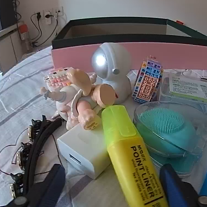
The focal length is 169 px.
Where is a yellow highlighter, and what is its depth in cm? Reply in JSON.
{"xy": [136, 174], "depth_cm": 9.6}
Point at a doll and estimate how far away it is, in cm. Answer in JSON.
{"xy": [82, 101], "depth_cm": 13.1}
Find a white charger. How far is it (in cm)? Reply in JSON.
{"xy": [84, 150], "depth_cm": 11.6}
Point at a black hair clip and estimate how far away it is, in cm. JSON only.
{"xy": [35, 147], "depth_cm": 13.3}
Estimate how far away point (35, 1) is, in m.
1.030
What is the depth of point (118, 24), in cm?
40.6
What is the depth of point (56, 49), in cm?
22.4
